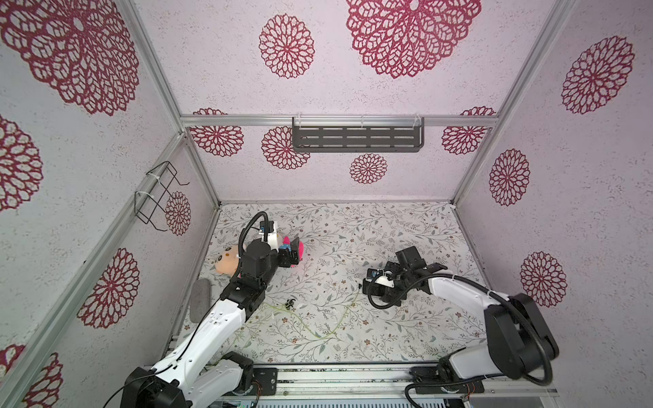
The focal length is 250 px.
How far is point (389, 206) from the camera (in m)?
1.226
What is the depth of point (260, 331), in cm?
85.1
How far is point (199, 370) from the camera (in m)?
0.459
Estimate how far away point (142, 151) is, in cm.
77.3
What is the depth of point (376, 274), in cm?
79.5
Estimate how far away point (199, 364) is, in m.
0.451
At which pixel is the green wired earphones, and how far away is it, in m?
(289, 305), 0.899 m
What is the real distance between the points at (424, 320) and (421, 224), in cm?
44.0
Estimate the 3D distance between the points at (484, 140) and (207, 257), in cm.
122.4
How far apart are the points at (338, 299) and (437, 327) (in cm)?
34.9
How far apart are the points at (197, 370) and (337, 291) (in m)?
0.562
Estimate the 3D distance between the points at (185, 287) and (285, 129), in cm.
74.1
